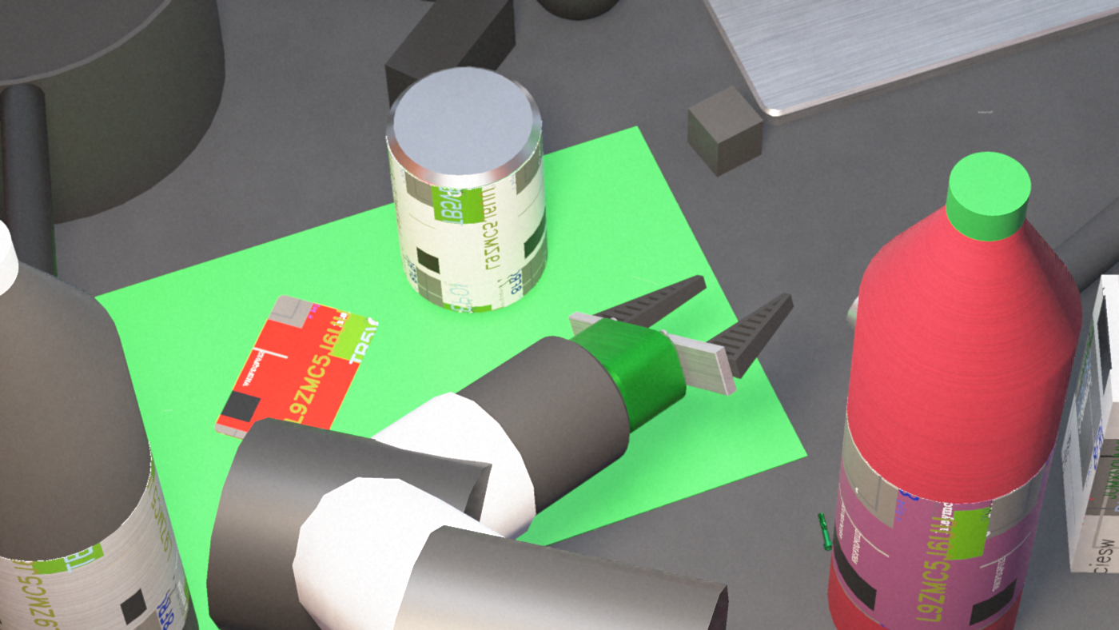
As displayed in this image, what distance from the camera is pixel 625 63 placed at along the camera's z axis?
1.470 metres

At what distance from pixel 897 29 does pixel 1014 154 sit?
9.6 centimetres

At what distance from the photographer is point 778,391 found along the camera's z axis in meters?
1.347

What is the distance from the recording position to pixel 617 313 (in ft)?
4.181

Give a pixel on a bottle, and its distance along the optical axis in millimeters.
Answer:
(952, 412), 1073 millimeters

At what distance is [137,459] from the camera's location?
1.121 m

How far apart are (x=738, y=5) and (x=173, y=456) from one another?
393 millimetres

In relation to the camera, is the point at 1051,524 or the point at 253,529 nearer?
the point at 253,529

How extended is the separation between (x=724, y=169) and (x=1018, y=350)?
387 millimetres

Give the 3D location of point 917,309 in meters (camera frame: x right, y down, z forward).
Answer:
(0.137, -0.002, 1.058)

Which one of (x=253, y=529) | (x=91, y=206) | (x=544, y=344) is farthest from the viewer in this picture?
(x=91, y=206)

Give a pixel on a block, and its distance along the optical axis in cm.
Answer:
(725, 131), 140.6 cm

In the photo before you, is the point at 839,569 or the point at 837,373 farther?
the point at 837,373

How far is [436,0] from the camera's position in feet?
4.914

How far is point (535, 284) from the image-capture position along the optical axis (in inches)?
54.34

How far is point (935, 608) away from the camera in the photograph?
119.9cm

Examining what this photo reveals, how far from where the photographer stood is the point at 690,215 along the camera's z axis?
1411 mm

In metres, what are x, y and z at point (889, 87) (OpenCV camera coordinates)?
(0.173, -0.119, 1.448)

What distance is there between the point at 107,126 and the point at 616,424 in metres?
0.342
